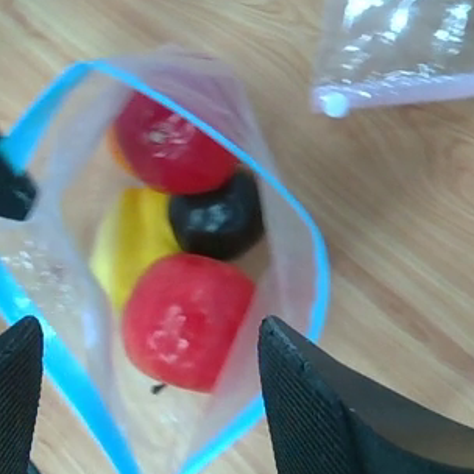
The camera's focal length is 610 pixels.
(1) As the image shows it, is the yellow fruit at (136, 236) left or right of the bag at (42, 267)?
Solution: Right.
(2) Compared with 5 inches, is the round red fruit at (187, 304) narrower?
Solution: Yes.
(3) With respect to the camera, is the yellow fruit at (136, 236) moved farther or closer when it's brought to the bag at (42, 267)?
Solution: Closer.
